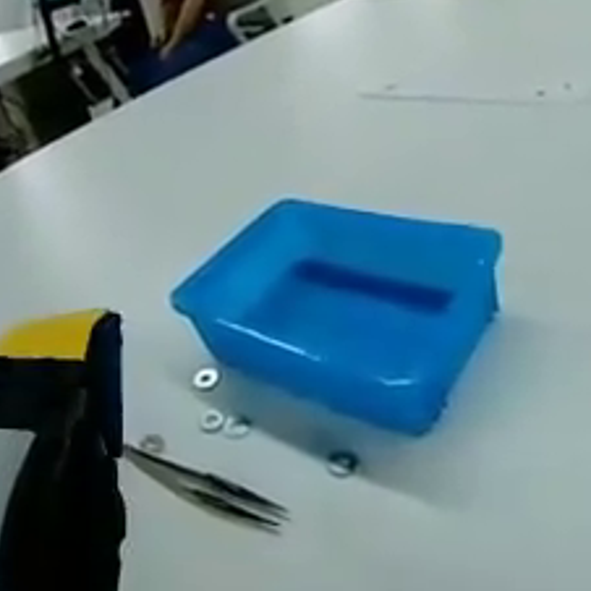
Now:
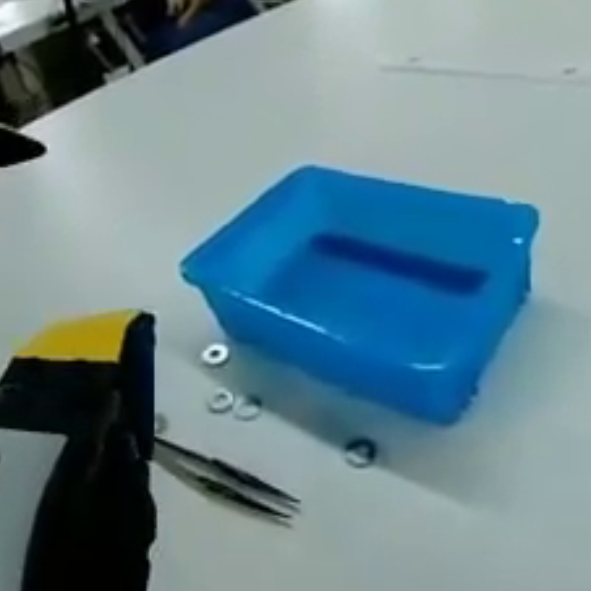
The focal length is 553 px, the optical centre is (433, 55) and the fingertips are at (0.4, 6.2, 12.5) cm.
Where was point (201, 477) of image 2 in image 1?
[194, 490]
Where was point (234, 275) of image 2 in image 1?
[220, 304]
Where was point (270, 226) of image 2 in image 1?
[253, 256]
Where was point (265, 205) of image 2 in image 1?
[248, 237]
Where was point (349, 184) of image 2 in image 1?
[326, 215]
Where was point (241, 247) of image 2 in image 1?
[227, 277]
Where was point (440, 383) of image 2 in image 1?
[411, 397]
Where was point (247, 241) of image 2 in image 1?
[231, 272]
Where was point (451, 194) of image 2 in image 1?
[420, 222]
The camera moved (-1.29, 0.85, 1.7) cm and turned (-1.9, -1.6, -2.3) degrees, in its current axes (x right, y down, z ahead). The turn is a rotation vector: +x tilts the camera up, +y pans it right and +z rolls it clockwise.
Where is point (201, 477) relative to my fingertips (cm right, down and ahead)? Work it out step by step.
In image 1: (194, 490)
Lens distortion: too large to triangulate
Depth by eye ≈ 18.2 cm
Right of the camera ≈ -10.7 cm
Down from the camera ≈ 19.4 cm
Offset = (right, down, depth) - fingertips = (-10.7, 19.4, 18.2) - (0.4, 6.2, 12.5) = (-11.1, 13.2, 5.7) cm
Between the fingers? no
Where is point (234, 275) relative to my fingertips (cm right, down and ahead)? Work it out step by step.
In image 1: (220, 304)
Lens distortion: too large to triangulate
Depth by eye ≈ 29.0 cm
Right of the camera ≈ -11.6 cm
Down from the camera ≈ 12.9 cm
Offset = (right, down, depth) - fingertips = (-11.6, 12.9, 29.0) - (0.4, 6.2, 12.5) = (-12.0, 6.7, 16.5) cm
Between the fingers? no
